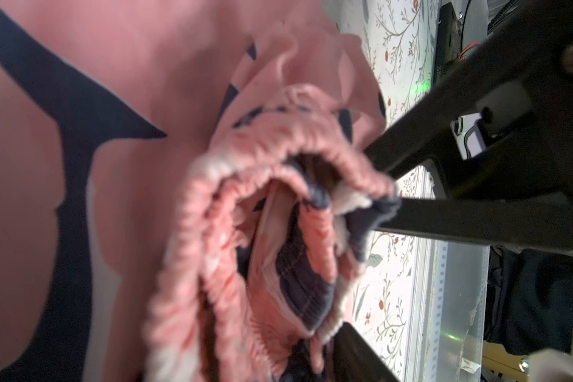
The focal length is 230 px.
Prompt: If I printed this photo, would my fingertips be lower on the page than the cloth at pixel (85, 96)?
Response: yes

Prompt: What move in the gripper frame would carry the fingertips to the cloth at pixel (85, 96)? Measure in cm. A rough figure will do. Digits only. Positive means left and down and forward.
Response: +5, -8, +1

